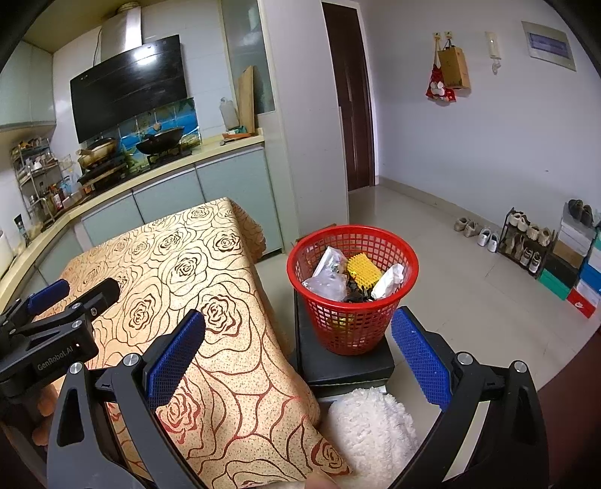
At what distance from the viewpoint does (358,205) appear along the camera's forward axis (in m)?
2.02

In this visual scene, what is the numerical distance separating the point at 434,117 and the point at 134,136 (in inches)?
90.52

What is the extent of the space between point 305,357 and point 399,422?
0.23m

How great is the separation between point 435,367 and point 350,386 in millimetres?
397

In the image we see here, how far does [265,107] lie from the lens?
0.99 meters

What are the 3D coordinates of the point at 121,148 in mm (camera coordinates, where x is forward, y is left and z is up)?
(1160, 1247, 691)

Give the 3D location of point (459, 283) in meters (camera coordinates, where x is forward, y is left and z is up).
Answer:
(1.066, -0.907, -0.204)

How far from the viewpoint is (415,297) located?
1.06 m

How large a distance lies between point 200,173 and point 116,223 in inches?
21.10

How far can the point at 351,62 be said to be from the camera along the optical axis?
1.63 meters

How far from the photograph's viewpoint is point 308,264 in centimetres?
41.8

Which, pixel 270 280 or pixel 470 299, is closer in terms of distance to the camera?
pixel 470 299

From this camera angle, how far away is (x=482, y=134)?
112.5 centimetres

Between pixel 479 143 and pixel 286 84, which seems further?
pixel 479 143

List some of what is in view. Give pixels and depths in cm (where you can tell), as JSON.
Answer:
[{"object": "clear plastic bag", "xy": [327, 278]}, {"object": "shoe rack", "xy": [526, 241]}, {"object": "flat black box", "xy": [338, 369], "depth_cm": 37.8}, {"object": "white crumpled wrapper", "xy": [389, 282], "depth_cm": 35.0}]

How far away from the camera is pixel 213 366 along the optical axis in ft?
0.71

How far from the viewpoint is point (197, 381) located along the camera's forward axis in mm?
202

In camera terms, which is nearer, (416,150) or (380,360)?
(380,360)
